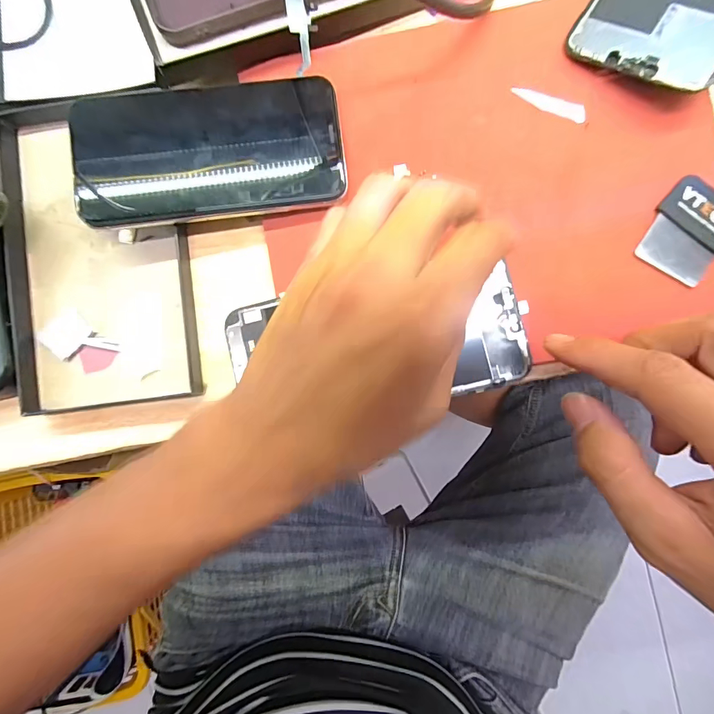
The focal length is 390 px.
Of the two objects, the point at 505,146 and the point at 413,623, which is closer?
the point at 505,146

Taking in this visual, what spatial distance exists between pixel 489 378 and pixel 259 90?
0.20m

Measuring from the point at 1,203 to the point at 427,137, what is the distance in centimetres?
23.1

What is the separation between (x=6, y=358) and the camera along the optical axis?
0.21 metres

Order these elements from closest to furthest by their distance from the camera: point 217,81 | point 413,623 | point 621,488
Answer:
1. point 621,488
2. point 217,81
3. point 413,623

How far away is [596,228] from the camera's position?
208 millimetres

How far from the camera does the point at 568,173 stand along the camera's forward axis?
210 mm

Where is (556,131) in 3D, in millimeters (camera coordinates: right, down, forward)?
(108, -122, 211)

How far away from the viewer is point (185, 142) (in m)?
0.20

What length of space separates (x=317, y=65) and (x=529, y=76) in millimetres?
115

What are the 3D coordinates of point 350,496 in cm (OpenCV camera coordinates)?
(-0.7, 14.4, 40.0)

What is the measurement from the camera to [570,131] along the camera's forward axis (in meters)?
0.21

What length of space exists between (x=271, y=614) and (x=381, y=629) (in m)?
0.10

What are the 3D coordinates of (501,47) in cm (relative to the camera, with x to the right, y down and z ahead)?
(8.0, -17.0, 21.4)

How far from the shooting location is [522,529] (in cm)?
38.3

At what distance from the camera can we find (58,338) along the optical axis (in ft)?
0.75

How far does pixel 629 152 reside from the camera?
20.5 cm

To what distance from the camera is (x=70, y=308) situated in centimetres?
22.8

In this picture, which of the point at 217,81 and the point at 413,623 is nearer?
the point at 217,81

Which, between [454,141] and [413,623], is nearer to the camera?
[454,141]

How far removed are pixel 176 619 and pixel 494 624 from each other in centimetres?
28.9

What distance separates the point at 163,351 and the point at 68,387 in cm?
6.0

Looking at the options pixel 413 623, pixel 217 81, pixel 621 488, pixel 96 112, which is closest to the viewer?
pixel 621 488
